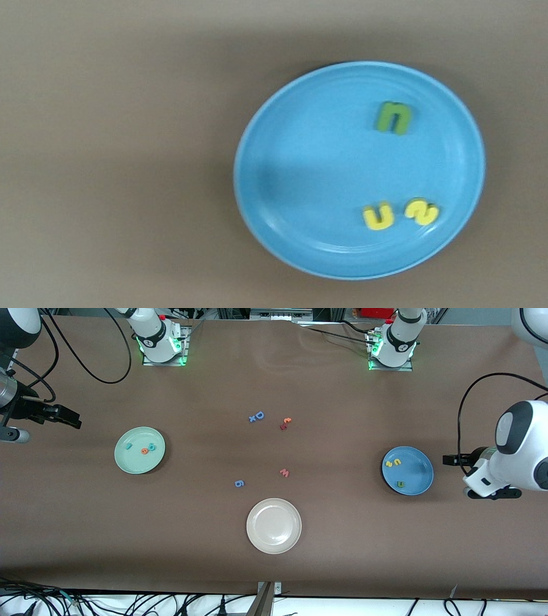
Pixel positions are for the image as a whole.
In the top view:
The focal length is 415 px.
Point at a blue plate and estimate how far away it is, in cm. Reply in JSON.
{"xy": [309, 194], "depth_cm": 36.5}
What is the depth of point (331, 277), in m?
0.382
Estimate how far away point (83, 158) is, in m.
0.396
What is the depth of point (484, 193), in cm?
34.4
